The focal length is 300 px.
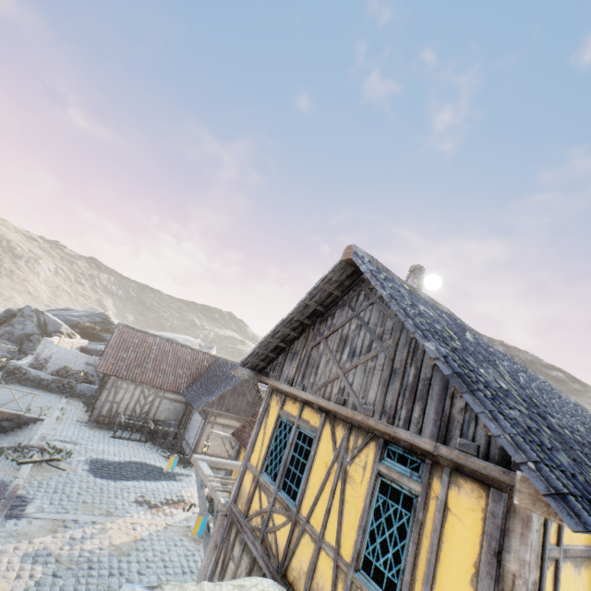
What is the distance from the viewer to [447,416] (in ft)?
12.2

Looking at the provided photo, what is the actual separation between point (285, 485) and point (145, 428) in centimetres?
1509

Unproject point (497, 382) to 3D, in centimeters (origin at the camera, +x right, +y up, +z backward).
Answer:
(286, -124, -419)

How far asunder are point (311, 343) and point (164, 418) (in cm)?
1757

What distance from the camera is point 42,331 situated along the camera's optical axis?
29391mm

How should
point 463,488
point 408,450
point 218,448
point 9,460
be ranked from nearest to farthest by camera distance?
point 463,488 < point 408,450 < point 9,460 < point 218,448

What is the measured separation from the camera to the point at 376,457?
177 inches

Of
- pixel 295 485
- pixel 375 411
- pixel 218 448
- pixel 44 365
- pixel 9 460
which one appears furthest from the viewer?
pixel 44 365

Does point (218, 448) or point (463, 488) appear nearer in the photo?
point (463, 488)

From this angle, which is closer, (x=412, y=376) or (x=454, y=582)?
(x=454, y=582)

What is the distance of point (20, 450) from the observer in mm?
11914

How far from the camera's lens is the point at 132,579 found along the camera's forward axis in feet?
25.8

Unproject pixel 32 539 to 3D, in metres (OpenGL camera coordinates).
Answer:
(-7.15, -6.64, -8.04)

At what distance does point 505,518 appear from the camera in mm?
3109

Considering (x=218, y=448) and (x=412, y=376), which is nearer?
(x=412, y=376)

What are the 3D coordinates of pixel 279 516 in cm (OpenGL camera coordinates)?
(-31, -423, -565)

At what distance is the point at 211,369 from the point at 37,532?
14.1 meters

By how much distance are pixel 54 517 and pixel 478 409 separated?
12.5 metres

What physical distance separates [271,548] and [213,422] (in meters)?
13.1

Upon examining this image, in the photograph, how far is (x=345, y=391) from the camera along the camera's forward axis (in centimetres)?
527

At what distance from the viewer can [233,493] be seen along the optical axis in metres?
7.22

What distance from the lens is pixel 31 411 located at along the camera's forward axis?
15992mm

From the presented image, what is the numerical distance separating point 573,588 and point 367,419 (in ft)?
9.09
